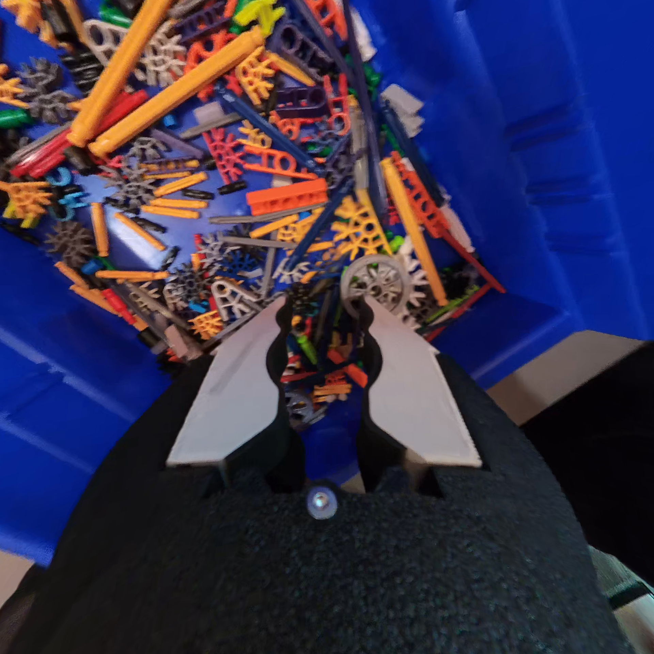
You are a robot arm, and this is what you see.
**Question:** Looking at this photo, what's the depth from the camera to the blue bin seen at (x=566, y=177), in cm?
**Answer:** 9.3 centimetres

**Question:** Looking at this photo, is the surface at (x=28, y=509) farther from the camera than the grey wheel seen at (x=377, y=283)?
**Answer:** no

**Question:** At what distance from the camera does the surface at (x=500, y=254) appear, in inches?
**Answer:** 5.8 inches

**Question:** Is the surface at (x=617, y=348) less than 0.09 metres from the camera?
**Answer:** no

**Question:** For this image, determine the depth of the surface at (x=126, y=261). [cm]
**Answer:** 14.7 centimetres

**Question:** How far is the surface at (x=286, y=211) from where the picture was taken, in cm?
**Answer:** 13.9 centimetres

